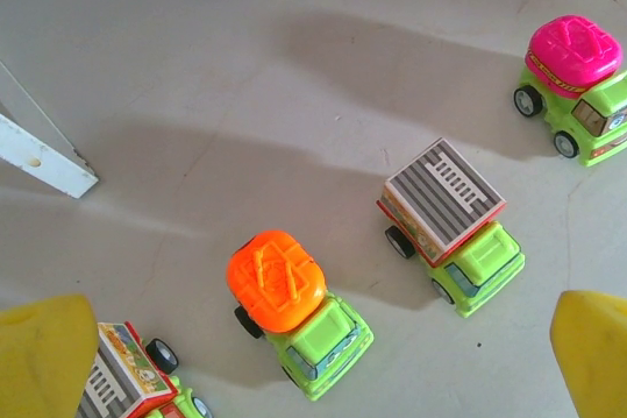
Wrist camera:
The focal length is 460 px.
Question: How far from the tips of my gripper is the pink-top truck @ 591,103? Measure in mm. Number only.
Answer: 127

Question: How far from the tips of my gripper is the orange-topped truck @ 318,335? Measure in mm. Number only.
Answer: 46

